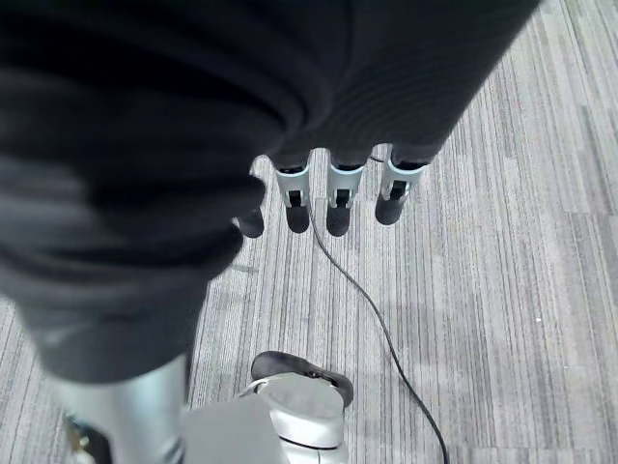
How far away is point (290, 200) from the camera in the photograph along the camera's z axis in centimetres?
17.4

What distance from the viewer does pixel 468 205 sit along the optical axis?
652mm

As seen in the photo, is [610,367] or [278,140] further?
[610,367]

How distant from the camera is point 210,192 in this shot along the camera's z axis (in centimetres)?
6.3

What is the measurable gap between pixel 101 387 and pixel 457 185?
2.430ft

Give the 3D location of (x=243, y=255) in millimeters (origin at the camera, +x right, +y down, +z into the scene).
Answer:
(-107, 18, 634)

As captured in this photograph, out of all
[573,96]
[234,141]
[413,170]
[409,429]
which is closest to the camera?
[234,141]

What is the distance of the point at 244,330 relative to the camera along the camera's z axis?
0.591m

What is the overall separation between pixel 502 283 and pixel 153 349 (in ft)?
2.267

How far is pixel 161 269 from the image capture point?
0.061 meters

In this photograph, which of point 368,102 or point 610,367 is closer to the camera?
point 368,102

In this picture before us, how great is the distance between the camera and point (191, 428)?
202 mm

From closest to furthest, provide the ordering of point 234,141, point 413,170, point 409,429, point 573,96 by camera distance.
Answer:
point 234,141
point 413,170
point 409,429
point 573,96

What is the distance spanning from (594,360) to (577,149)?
46.1 cm

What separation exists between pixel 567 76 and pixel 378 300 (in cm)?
76.1

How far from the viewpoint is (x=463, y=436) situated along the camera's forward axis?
1.730ft

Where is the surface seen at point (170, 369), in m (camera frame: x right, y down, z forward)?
(-0.032, 0.031, 0.078)

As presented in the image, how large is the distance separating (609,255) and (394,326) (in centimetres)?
46.8

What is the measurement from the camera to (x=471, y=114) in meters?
0.725

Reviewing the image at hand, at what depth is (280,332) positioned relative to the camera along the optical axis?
0.587 m

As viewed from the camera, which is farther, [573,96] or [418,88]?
[573,96]

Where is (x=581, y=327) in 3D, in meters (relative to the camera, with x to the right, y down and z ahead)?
(0.541, 0.151, 0.570)

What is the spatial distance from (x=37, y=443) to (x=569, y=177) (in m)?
1.168
